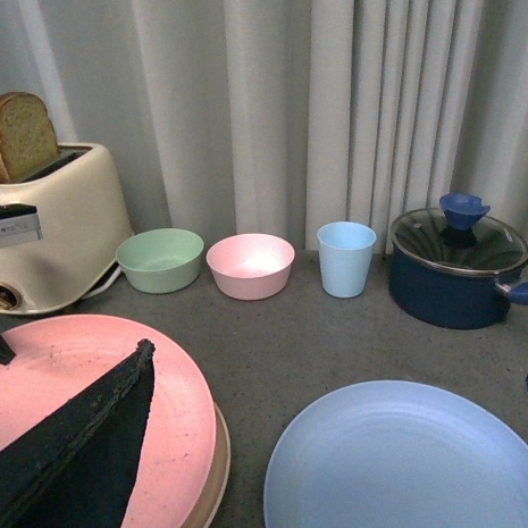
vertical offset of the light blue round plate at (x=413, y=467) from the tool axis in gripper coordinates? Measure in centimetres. down 27.0 centimetres
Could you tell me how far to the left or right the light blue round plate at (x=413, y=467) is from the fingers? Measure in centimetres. right 8.7 centimetres
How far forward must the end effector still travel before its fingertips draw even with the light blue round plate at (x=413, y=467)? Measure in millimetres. ~165 millimetres
